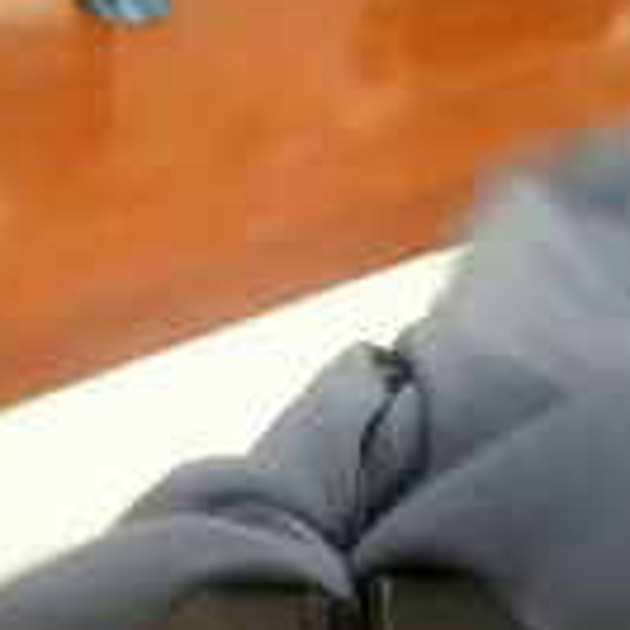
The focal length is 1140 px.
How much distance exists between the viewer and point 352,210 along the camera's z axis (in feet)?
3.594

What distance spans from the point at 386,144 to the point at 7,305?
1.468 feet

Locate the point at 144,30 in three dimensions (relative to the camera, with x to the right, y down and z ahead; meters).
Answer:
(-0.184, -0.307, 1.256)

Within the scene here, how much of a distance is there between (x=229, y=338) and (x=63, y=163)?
0.265 meters

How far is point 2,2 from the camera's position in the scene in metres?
1.244

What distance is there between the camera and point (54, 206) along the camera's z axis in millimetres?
1021

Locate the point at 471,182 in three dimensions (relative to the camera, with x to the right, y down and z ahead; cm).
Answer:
(16.0, -13.6, 116.9)

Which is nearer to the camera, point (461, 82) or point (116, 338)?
point (116, 338)

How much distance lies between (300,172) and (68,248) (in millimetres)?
254

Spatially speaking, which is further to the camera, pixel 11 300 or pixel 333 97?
pixel 333 97

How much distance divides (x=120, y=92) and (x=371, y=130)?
25.8 centimetres

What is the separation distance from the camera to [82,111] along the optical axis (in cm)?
113.0

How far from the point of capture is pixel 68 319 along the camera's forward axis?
3.032 feet

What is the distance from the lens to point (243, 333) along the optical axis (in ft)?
3.069

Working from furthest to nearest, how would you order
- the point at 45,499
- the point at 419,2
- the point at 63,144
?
the point at 419,2 → the point at 63,144 → the point at 45,499

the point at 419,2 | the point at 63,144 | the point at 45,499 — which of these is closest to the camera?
the point at 45,499

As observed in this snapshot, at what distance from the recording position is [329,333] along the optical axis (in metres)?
0.953

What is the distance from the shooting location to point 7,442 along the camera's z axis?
818mm

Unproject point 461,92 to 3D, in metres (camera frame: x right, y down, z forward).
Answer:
(0.165, -0.250, 1.289)

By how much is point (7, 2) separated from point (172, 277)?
1.476ft

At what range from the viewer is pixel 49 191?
40.70 inches

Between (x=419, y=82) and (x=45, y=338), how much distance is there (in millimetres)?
575

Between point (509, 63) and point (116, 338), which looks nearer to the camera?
point (116, 338)
